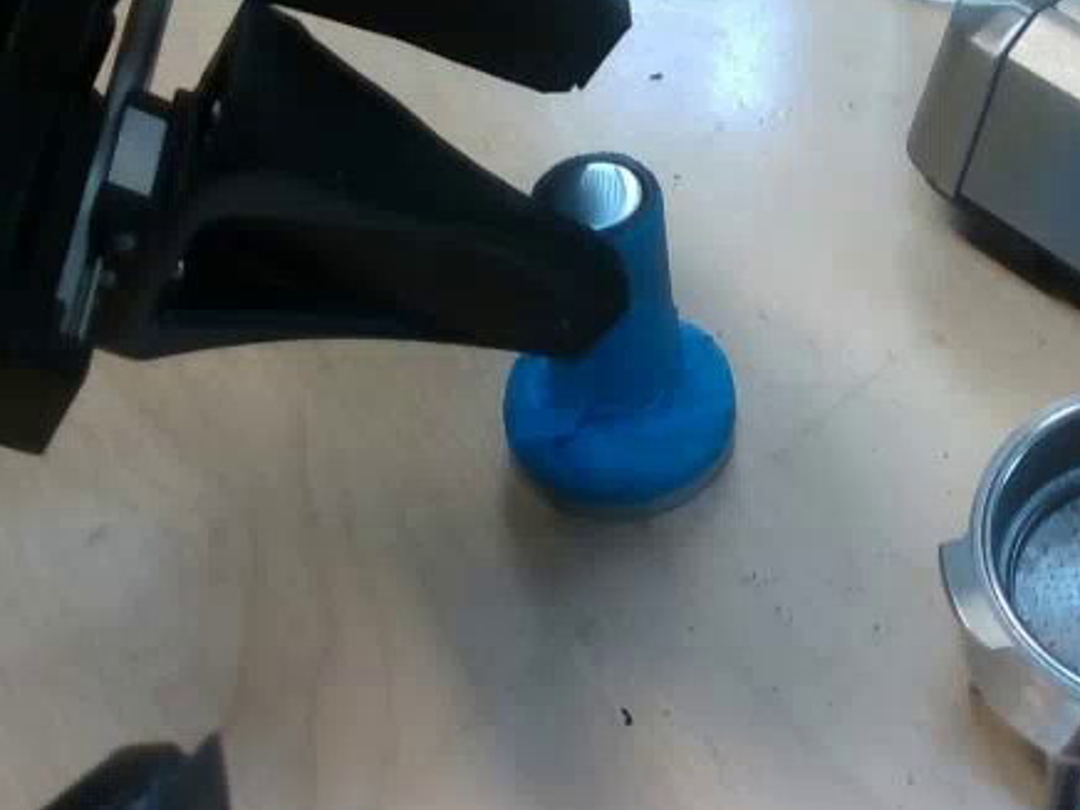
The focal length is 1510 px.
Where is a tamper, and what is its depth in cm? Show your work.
Pixel: (618, 400)
Edge pixels: (619, 154), (619, 511)
Span in the image = 511 − 154 = 357 px
Physical span ≈ 7.5 cm
Depth = focal length × physical span / span in the image = 1510 × 7.5 / 357 = 31.7 cm
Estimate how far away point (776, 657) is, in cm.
29.9
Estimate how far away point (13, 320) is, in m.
0.174
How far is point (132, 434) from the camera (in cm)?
34.1
